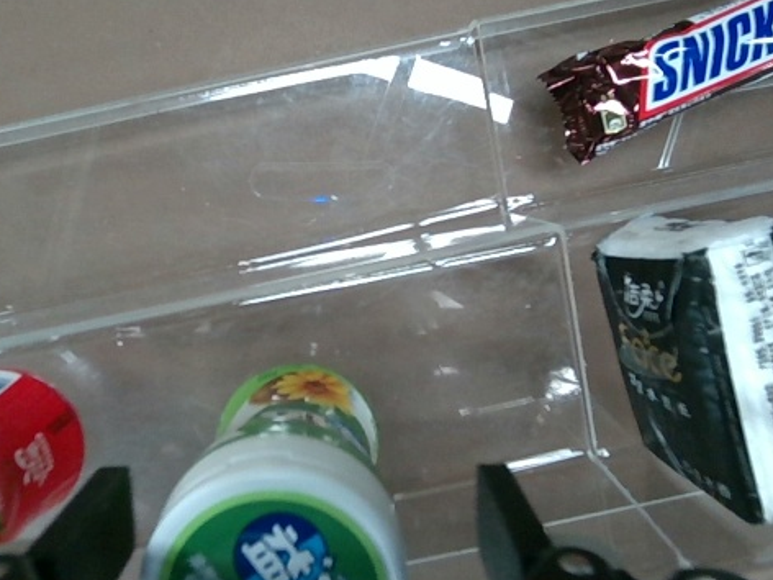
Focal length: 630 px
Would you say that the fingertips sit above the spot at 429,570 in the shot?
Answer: yes
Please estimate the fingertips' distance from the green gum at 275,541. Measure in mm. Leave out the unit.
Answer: 33
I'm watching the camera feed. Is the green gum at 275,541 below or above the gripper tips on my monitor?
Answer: below
